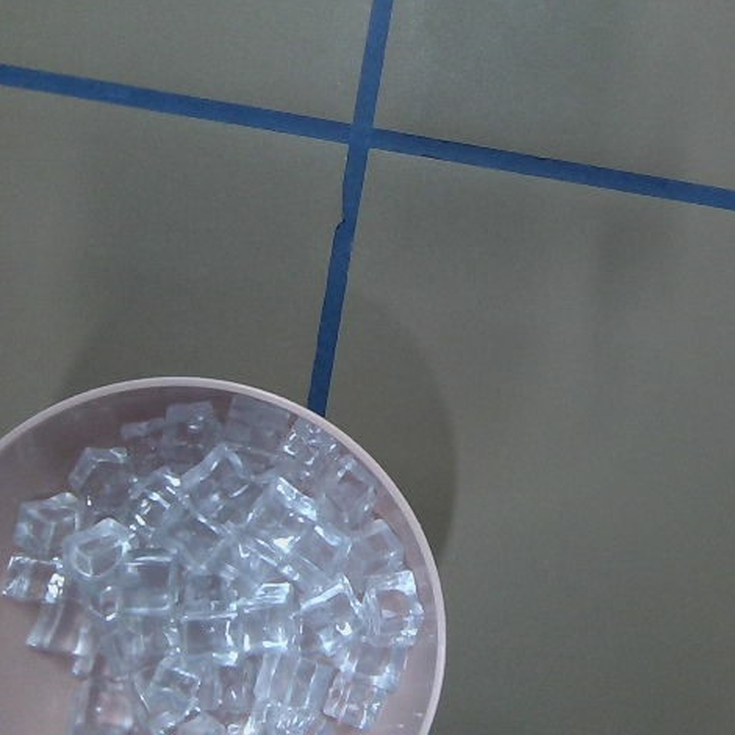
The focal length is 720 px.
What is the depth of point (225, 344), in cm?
36.4
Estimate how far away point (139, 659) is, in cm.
31.0
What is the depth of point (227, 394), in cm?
27.9
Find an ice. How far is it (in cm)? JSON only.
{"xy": [50, 519], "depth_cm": 31.2}
